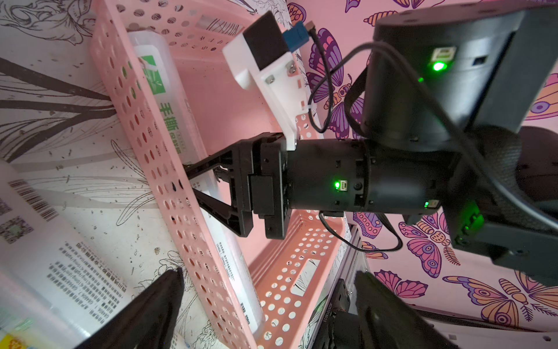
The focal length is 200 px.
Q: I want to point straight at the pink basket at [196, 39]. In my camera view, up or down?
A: up
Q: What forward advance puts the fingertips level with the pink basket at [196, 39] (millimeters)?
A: 201 mm
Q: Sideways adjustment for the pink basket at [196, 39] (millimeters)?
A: left: 83 mm
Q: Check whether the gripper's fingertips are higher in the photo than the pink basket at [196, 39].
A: no
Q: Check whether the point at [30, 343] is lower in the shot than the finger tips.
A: yes
